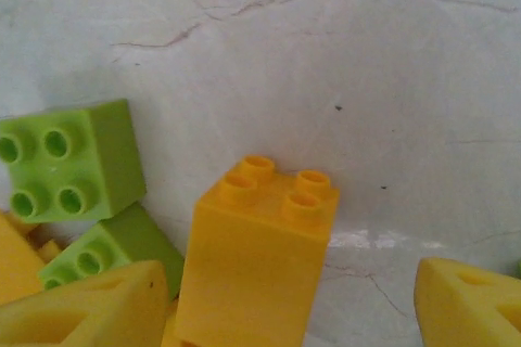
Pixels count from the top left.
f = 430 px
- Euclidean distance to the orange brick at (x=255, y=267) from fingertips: 9 millimetres.
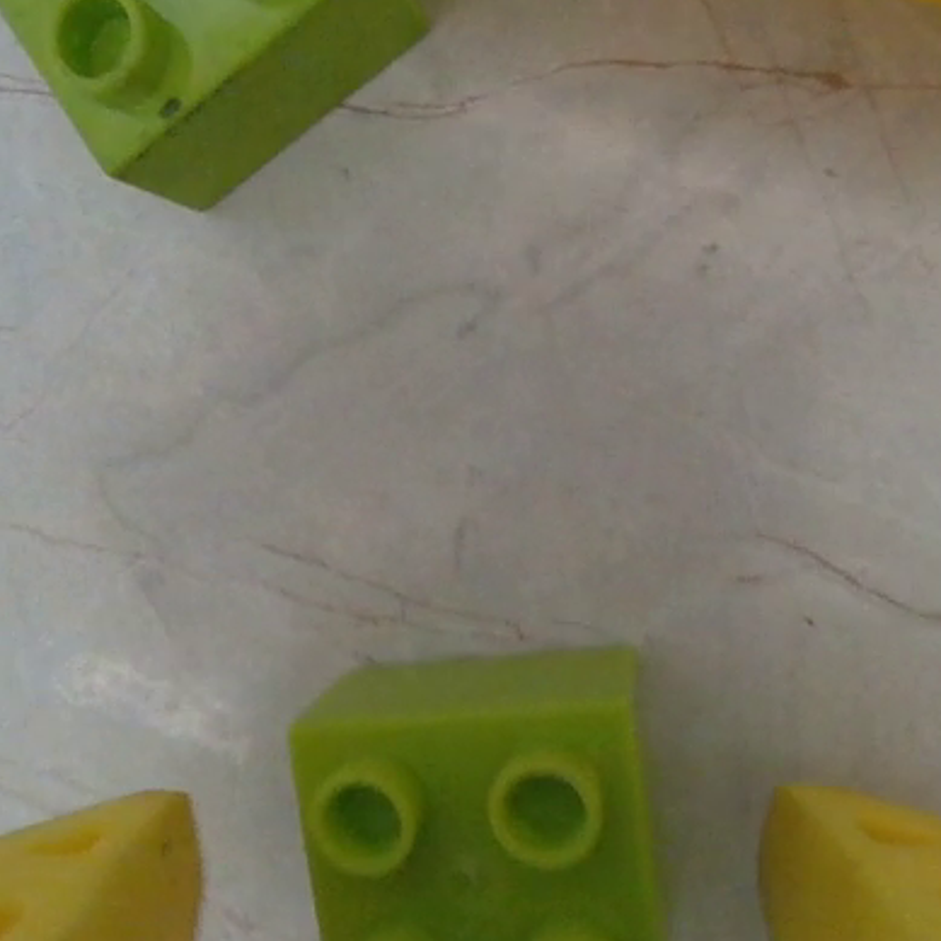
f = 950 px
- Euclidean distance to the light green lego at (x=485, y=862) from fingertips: 9 millimetres.
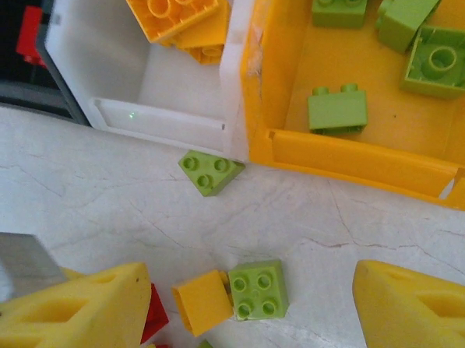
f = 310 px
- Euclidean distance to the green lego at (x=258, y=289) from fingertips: 109 millimetres.
